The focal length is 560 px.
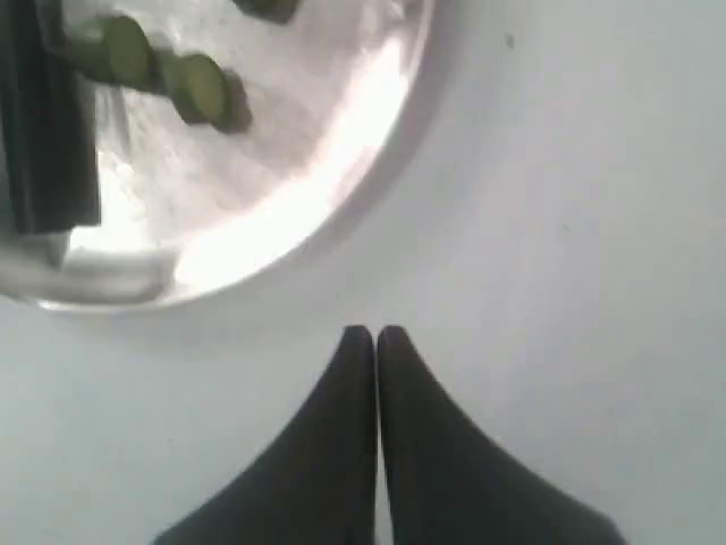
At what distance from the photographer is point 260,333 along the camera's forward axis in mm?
236

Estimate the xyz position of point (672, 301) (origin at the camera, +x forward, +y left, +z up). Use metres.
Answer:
(0.214, -0.118, -0.021)

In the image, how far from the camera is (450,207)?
8.79 inches

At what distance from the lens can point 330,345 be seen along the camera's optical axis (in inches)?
9.14

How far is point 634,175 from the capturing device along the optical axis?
0.214 metres

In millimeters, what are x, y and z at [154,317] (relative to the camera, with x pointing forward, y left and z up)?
(242, 89, -31)

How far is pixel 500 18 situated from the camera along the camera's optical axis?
0.218 m

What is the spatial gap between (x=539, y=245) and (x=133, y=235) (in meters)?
0.167

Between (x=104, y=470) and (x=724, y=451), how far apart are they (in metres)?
0.253

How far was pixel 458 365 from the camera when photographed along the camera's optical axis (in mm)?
225

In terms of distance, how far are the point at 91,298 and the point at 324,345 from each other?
101 mm

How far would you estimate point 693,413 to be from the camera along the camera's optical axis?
21.4cm

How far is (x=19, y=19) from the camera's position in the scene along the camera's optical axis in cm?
22.0

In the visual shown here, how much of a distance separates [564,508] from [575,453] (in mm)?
177

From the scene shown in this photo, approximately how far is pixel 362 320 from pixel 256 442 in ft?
0.227

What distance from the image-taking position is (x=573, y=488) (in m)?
0.221

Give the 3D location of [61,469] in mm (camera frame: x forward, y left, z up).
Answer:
(249, 132, -99)

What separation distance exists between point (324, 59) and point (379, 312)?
0.341ft
